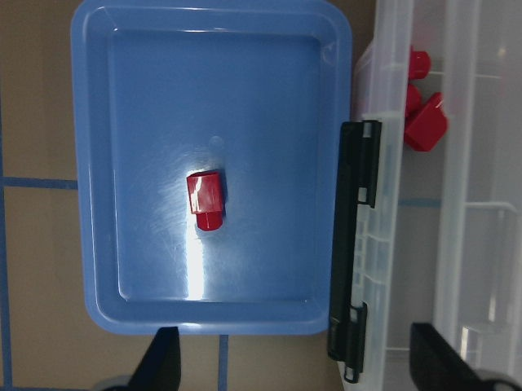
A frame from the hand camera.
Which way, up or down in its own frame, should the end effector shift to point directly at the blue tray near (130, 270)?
Down.

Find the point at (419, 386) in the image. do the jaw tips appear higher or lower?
Higher.

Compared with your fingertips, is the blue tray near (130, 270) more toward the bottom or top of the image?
Top.

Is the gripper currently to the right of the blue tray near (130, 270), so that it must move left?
Yes.

